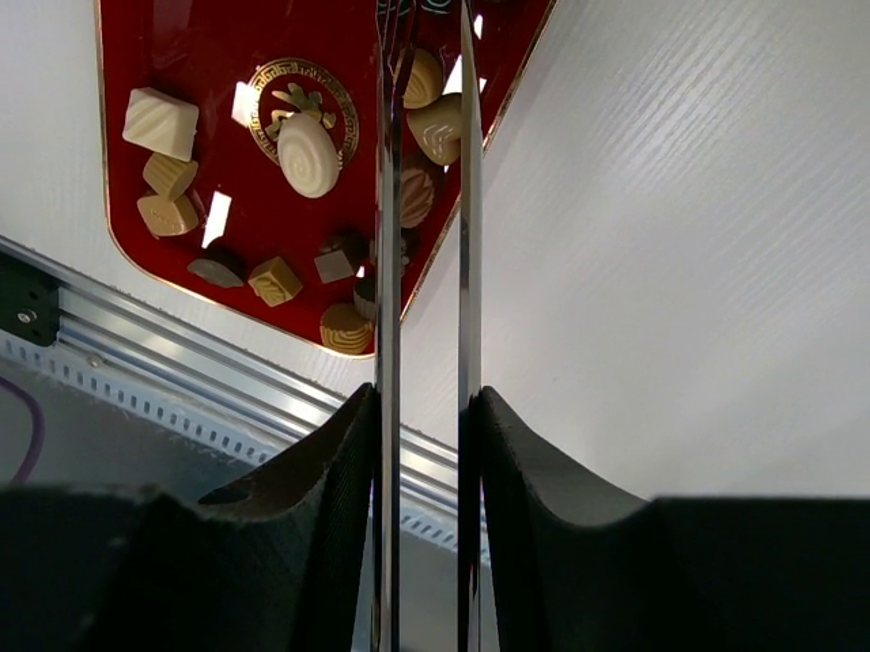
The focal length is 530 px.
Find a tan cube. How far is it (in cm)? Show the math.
Position in the image: (273, 279)
Edges: (260, 265), (288, 299)
Size in pixels = √((288 − 260)² + (299 − 265)²) = 44 px
Physical size ≈ 2.4 cm
Depth = focal length × physical size ÷ size in pixels = 530 × 2.4 ÷ 44 = 28.9 cm
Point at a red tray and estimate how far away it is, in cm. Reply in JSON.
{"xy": [192, 50], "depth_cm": 23.1}
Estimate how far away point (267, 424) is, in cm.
40.6
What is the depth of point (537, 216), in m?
0.26
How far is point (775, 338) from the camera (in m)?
0.28
